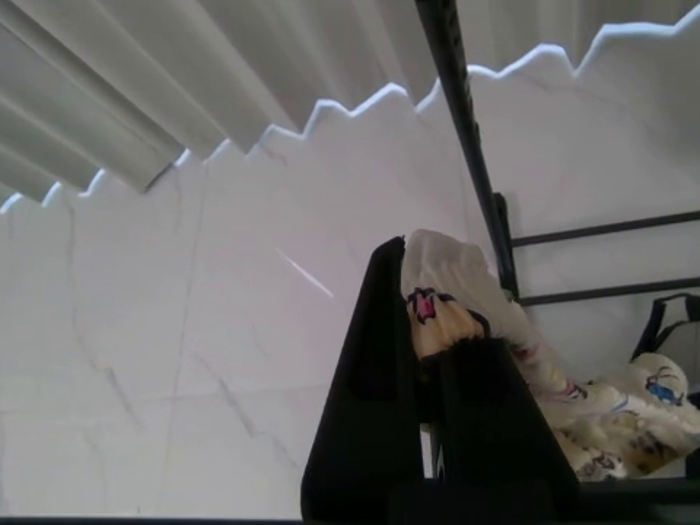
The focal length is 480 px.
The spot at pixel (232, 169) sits 1531 mm from the camera.
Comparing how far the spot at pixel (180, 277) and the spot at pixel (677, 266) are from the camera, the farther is the spot at pixel (180, 277).
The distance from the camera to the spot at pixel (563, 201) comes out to 1090 mm.
